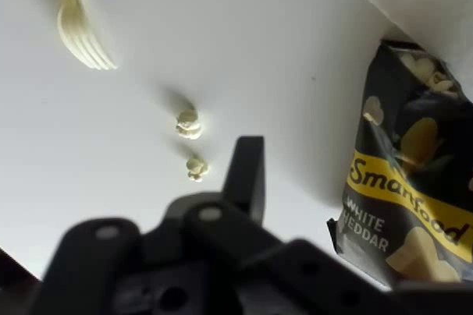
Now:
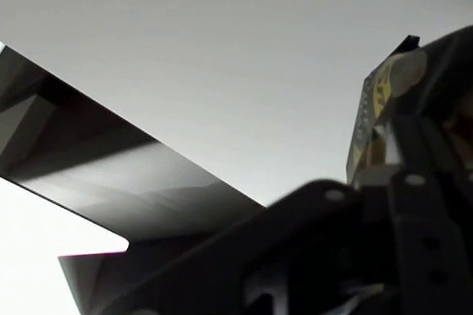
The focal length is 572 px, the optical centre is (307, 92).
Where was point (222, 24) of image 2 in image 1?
hidden
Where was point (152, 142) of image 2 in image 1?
out of view
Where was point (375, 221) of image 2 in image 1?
on the gripper
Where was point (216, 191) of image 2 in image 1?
out of view
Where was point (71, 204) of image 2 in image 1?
out of view
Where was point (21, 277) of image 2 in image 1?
out of view
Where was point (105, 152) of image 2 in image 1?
out of view
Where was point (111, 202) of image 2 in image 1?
out of view
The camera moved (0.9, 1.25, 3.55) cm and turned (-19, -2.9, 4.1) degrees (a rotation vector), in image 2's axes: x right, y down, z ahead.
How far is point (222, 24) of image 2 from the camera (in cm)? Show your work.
Match in image 1: hidden, so can't triangulate
Depth ≈ 45.6 cm
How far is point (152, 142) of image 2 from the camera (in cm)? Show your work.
Match in image 1: out of view, so can't triangulate
Depth ≈ 135.5 cm
